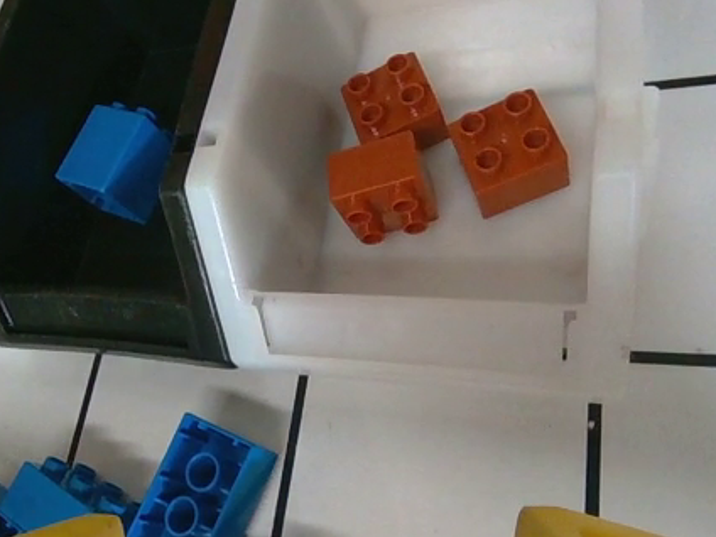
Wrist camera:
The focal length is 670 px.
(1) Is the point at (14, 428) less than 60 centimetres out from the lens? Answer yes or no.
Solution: Yes.
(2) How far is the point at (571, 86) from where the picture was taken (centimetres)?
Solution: 25 centimetres.
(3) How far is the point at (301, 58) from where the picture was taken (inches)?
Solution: 10 inches.
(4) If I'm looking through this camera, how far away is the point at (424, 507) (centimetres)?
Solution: 21 centimetres.
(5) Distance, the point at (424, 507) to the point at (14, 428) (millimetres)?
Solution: 187 millimetres.
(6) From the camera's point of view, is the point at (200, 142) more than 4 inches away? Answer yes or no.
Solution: Yes.
